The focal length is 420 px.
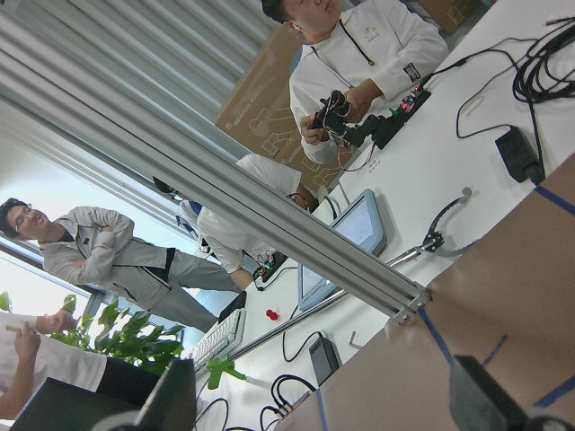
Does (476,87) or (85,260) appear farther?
(85,260)

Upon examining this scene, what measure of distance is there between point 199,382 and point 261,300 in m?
0.342

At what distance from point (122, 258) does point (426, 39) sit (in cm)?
164.3

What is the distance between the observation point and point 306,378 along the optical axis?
897 millimetres

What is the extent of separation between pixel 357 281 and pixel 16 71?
47.2cm

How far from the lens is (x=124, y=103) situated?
1.504 ft

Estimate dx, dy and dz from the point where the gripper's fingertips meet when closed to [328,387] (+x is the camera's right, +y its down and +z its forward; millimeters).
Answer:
(55, 236, 553)

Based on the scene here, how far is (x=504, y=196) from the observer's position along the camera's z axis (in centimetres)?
71.9

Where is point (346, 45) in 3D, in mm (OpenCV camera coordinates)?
(194, -581, 1425)

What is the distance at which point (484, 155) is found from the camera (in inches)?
32.02

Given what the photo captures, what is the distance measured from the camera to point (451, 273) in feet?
2.035

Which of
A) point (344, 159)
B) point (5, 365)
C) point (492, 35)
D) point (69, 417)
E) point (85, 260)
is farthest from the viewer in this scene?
point (85, 260)

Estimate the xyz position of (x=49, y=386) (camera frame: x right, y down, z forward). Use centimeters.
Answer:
(-51.4, 36.8, 89.2)

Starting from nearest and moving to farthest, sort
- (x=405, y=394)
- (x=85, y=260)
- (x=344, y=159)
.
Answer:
(x=405, y=394) < (x=344, y=159) < (x=85, y=260)

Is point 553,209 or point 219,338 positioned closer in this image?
point 553,209

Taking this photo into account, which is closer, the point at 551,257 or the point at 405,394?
the point at 551,257

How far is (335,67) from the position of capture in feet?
4.776

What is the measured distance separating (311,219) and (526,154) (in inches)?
15.79

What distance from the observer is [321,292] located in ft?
3.202

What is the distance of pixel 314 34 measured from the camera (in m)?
1.427

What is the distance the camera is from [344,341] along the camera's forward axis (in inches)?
33.97

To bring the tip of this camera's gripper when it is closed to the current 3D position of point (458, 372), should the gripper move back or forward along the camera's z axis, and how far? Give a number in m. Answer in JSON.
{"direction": "back", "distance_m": 0.023}

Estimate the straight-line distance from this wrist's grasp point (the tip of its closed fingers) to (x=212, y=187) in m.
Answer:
0.371

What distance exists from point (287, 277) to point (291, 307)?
0.416ft

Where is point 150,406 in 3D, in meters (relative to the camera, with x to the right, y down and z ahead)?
(-0.038, 0.052, 0.114)

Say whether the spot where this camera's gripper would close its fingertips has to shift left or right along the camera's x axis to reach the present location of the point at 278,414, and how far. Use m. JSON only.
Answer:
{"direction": "left", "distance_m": 0.035}

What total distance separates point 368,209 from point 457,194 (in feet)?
0.737
